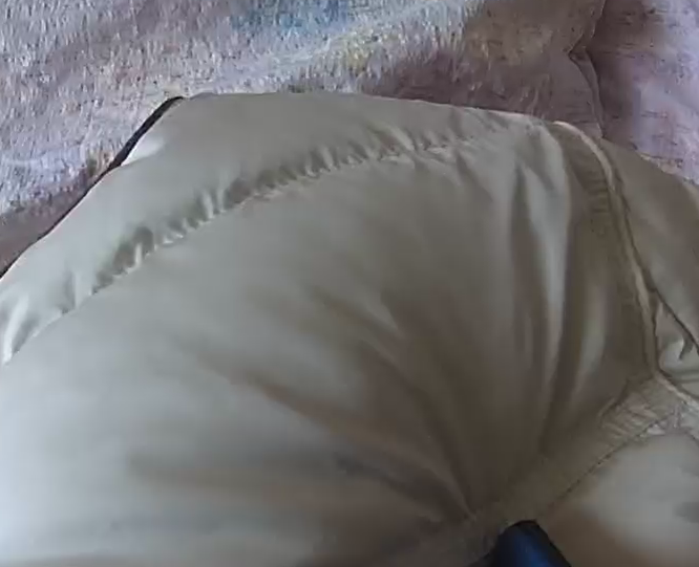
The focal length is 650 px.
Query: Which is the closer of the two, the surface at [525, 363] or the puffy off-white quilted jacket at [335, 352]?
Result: the puffy off-white quilted jacket at [335, 352]
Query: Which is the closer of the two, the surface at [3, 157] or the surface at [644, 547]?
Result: the surface at [644, 547]
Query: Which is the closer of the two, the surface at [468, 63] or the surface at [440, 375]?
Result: the surface at [440, 375]
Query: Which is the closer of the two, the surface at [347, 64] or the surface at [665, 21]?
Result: the surface at [347, 64]
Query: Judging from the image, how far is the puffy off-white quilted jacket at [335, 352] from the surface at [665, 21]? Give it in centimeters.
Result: approximately 28.9 cm
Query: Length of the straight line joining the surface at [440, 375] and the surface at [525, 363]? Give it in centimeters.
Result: approximately 2.2 cm
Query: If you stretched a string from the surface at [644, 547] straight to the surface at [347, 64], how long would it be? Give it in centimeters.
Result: approximately 17.8 cm
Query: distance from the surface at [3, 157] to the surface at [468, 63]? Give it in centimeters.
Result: approximately 18.2 cm
